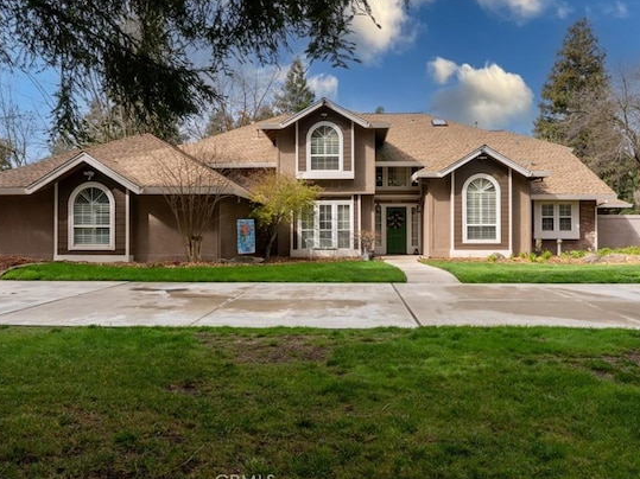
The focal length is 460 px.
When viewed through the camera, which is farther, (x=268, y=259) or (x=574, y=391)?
(x=268, y=259)

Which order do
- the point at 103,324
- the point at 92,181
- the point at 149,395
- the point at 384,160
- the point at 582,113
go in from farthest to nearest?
the point at 582,113
the point at 384,160
the point at 92,181
the point at 103,324
the point at 149,395

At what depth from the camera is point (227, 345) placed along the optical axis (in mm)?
5916

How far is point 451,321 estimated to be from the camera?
755 centimetres

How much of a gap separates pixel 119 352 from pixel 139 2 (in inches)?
149

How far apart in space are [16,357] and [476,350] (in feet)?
17.2

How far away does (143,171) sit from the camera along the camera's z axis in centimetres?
1752

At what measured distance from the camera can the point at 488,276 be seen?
12992 mm

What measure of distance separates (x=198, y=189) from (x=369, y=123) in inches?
290

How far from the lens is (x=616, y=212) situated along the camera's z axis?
32320 millimetres

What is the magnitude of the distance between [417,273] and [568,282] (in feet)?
13.6

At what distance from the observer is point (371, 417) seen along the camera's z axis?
3.61 metres

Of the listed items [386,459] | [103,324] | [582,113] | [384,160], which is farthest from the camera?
[582,113]

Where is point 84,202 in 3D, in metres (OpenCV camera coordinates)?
(-8.61, -1.37, 17.04)

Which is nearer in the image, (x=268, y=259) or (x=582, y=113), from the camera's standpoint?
(x=268, y=259)

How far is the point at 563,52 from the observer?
45846 millimetres

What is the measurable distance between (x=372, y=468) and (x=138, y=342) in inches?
160

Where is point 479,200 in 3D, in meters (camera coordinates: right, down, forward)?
(6.52, -1.58, 18.88)

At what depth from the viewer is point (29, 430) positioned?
133 inches

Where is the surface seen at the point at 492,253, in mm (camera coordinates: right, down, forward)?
(7036, 560, 18809)

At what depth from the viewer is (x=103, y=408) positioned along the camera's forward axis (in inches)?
149

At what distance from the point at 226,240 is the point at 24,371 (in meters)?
13.3

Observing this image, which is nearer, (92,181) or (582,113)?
(92,181)
